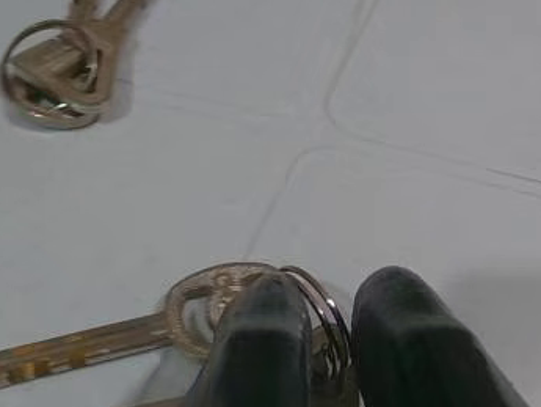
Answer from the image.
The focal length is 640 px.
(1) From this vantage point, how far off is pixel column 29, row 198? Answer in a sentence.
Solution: The z-distance from the camera to pixel column 29, row 198 is 128 mm.
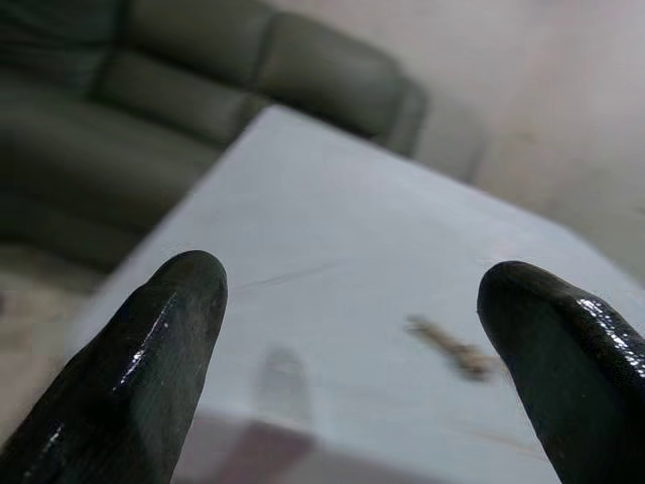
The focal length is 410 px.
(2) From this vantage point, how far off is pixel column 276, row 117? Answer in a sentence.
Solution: The z-distance from the camera to pixel column 276, row 117 is 677 mm.
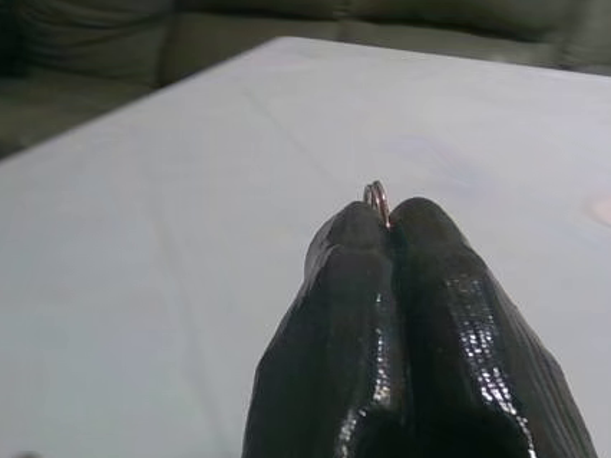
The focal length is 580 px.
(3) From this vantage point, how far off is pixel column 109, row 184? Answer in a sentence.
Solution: The z-distance from the camera to pixel column 109, row 184 is 348 mm.
